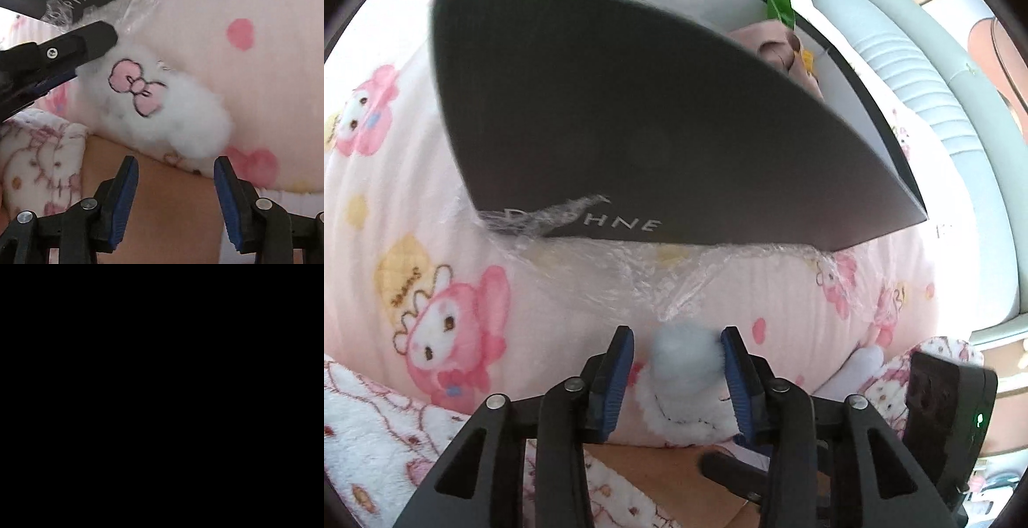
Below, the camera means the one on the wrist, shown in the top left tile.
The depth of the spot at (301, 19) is 0.092 meters.
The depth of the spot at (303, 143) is 0.113 meters.
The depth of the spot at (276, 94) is 0.112 meters.
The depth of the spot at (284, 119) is 0.115 meters.
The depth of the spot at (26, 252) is 0.054 meters.
